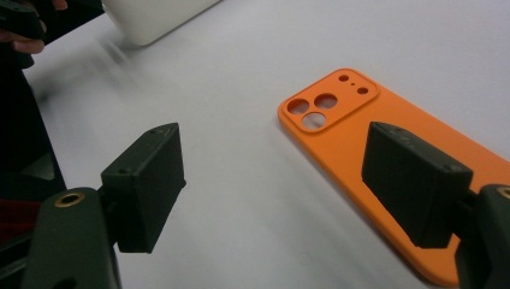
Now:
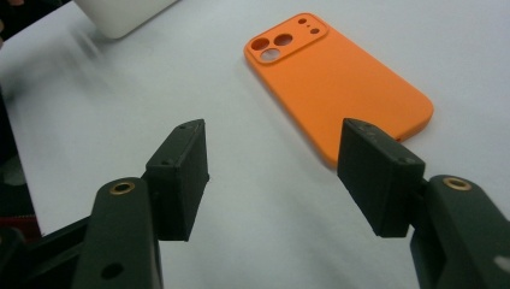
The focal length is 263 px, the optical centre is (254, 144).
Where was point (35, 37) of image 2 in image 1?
[66, 46]
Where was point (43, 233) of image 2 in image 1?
hidden
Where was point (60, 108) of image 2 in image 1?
[91, 106]
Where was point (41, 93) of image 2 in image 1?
[72, 93]
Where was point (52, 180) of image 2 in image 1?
[84, 166]
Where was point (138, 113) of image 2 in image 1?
[166, 108]
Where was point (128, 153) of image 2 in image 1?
hidden
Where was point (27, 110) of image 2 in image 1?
[59, 107]
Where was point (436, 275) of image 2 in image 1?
on the gripper
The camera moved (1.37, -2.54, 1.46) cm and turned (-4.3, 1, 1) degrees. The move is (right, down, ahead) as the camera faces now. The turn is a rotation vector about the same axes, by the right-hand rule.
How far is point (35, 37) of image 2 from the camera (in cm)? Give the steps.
Match in image 1: (66, 46)
Lens distortion: small
Corrected for the turn = (66, 46) rotated by (4.3, -1, -1) degrees = (51, 25)
Parallax in x = 51 - 35 = 16 px
Pixels from centre = 51 - 254 = -203 px
Depth = (focal length * move right - pixels from centre * move ahead) / parallax = (263 * 1.37 - (-203) * 1.46) / 16 = (360.31 - (-296.38)) / 16 = 656.69 / 16 = 41.0 cm
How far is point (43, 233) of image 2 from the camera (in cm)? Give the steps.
Match in image 1: hidden, so can't triangulate
Estimated depth ~ 19.7 cm
